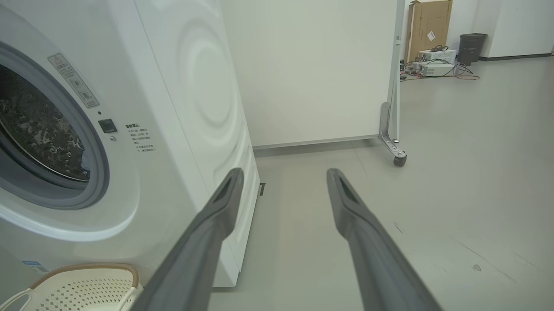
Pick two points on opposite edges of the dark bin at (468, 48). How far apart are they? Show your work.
Real size ~ 27.2 cm
Edges: (459, 47), (481, 50)
Size in the image = sqrt((481 - 459)**2 + (50 - 47)**2) = 22 px
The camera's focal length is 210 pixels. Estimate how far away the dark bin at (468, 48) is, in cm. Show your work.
Distance from the camera = focal length * real size / size in the image = 210 * 27.2 / 22 = 259.6 cm
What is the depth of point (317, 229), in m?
0.70
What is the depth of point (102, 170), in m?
0.38
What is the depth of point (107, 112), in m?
0.31
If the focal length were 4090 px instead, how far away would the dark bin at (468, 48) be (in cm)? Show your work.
Distance from the camera = focal length * real size / size in the image = 4090 * 27.2 / 22 = 5056.7 cm
